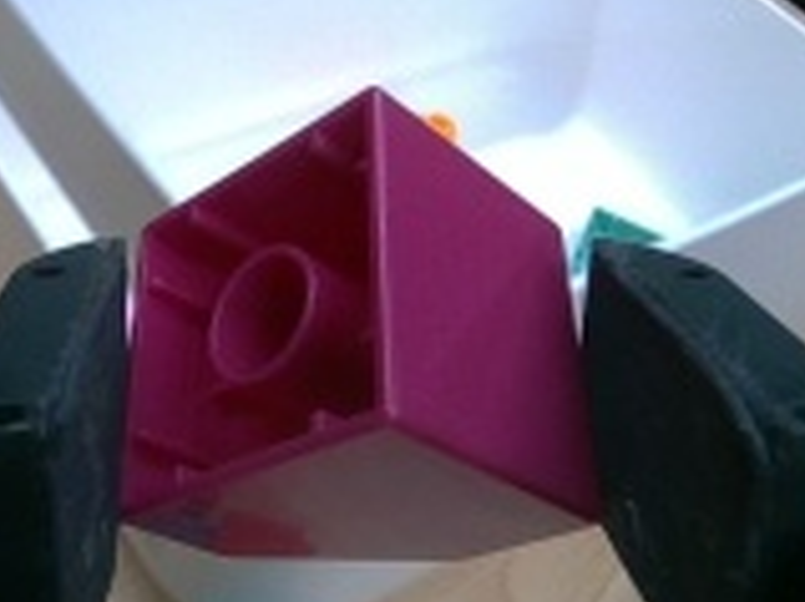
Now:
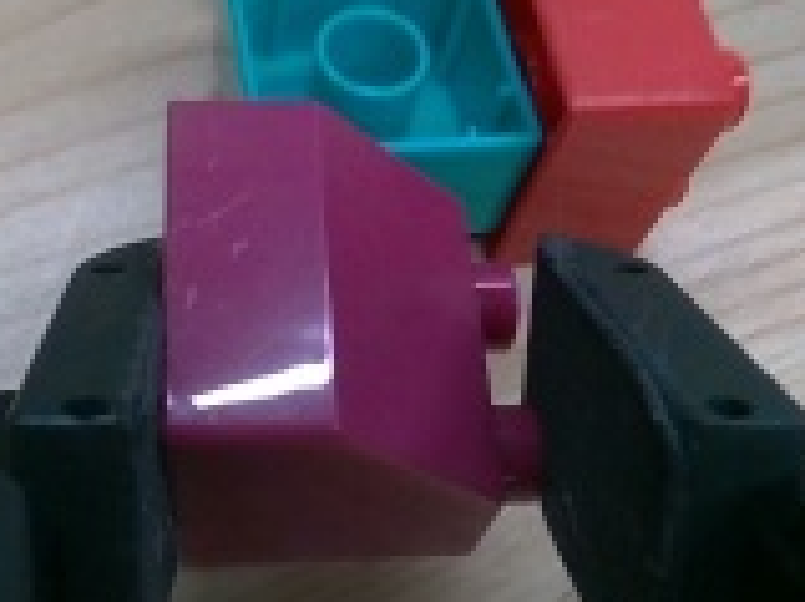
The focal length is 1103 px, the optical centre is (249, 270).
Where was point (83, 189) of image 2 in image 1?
out of view
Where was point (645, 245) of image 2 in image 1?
out of view
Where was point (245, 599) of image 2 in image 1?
out of view
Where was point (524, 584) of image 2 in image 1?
out of view
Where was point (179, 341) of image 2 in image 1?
on the gripper
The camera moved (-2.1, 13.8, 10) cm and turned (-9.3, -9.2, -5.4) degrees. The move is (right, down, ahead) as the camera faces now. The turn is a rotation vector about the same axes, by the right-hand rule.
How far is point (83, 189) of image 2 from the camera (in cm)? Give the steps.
Same point in image 1: out of view, so can't triangulate
Estimated depth ≈ 14.0 cm
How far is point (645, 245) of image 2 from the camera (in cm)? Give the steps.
Same point in image 1: out of view, so can't triangulate
Estimated depth ≈ 14.2 cm
